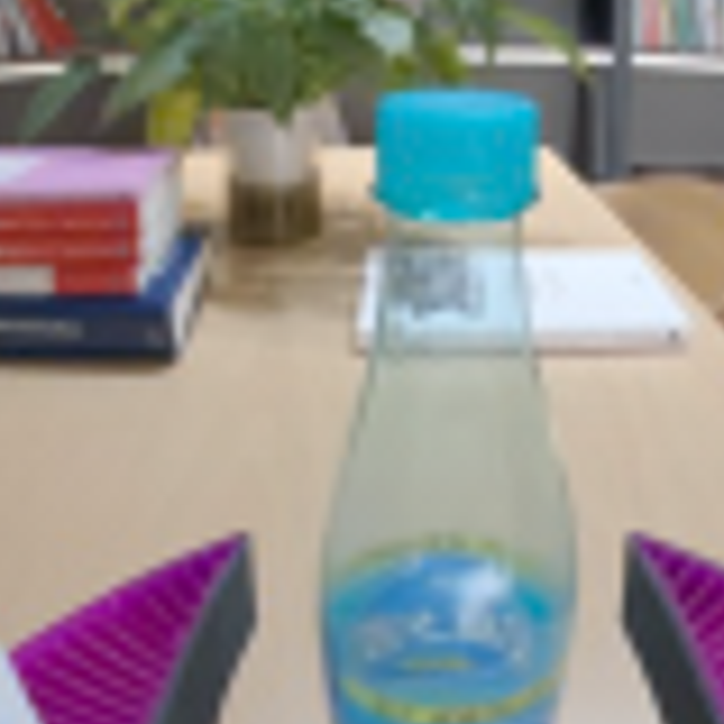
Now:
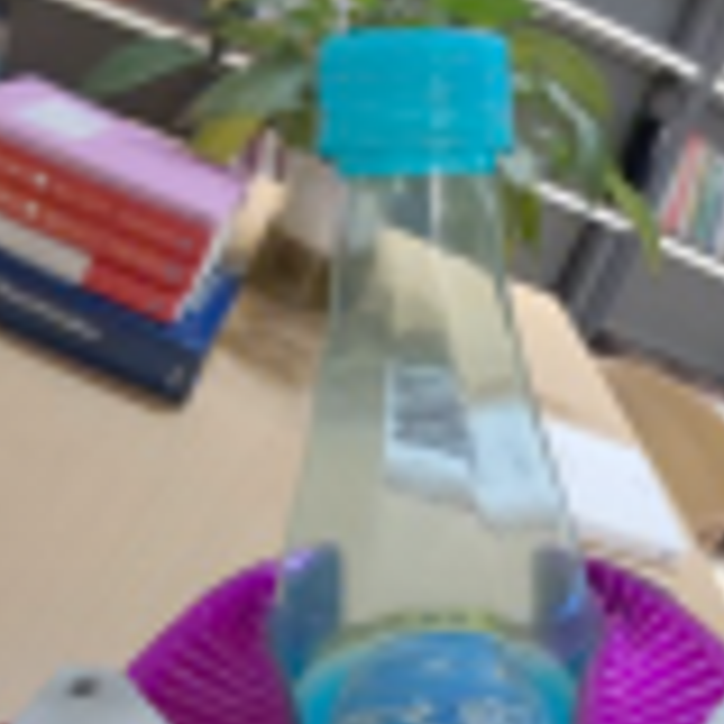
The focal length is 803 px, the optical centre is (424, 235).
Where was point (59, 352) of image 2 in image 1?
[57, 359]
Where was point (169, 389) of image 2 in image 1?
[155, 350]
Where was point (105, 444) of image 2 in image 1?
[109, 413]
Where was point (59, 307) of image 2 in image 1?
[43, 319]
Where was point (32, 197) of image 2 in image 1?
out of view
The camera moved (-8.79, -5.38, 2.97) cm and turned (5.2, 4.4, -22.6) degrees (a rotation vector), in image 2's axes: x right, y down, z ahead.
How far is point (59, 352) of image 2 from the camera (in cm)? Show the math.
Match in image 1: (57, 359)
Lens distortion: too large to triangulate
Estimated depth ≈ 46.0 cm
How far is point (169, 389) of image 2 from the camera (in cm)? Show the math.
Match in image 1: (155, 350)
Lens distortion: too large to triangulate
Estimated depth ≈ 46.6 cm
